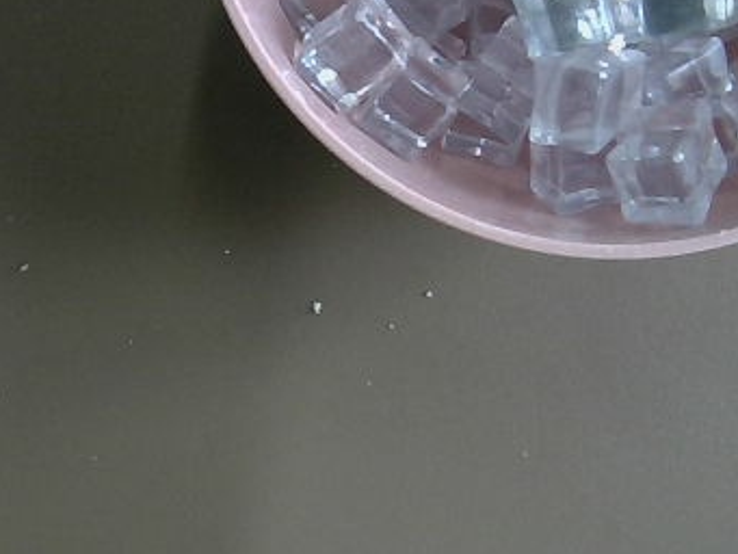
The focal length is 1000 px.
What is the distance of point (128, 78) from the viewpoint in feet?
1.08

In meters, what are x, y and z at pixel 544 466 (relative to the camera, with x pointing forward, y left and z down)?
(0.336, -0.058, 0.063)

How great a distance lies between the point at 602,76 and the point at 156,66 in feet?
0.50

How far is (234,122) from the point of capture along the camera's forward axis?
331 mm

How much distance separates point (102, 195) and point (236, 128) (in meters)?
0.05

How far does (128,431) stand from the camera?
337 mm

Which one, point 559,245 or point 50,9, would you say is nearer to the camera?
point 559,245

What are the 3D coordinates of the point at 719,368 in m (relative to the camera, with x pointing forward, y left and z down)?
(0.334, -0.115, 0.030)

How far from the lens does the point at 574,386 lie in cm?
33.5

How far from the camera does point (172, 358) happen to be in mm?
335

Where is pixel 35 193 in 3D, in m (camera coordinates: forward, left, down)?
(0.333, 0.112, -0.028)

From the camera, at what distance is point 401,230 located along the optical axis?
332 mm

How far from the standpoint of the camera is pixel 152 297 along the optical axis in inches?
13.16

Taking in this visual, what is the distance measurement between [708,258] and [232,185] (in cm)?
15.9

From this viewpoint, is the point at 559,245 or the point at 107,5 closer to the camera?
the point at 559,245

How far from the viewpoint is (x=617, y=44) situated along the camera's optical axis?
0.25 meters

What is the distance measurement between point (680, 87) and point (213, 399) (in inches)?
7.01

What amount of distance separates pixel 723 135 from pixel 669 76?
0.02m

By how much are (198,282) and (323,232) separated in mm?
45

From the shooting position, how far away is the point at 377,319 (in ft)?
1.09
